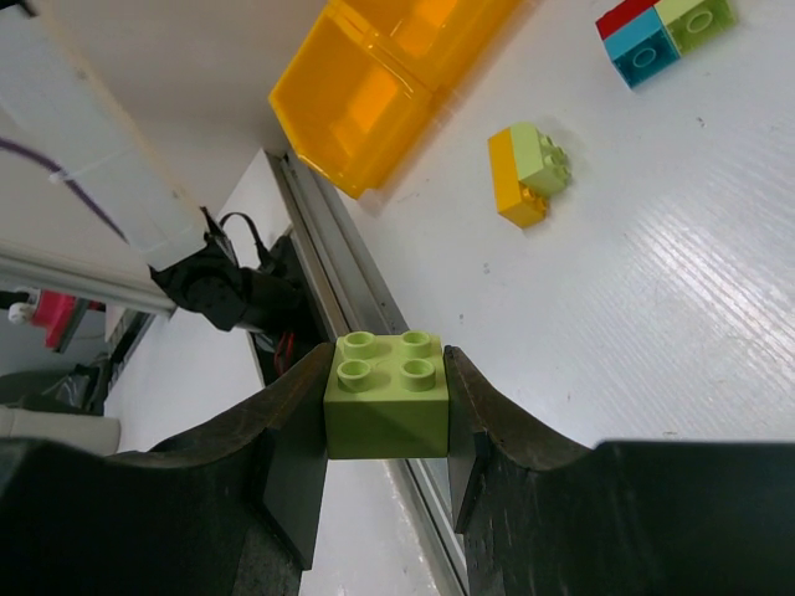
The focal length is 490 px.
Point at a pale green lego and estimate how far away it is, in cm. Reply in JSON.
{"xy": [542, 162], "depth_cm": 31.4}
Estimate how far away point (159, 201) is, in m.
0.37
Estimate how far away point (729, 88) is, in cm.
27.3
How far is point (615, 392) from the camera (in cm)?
27.3
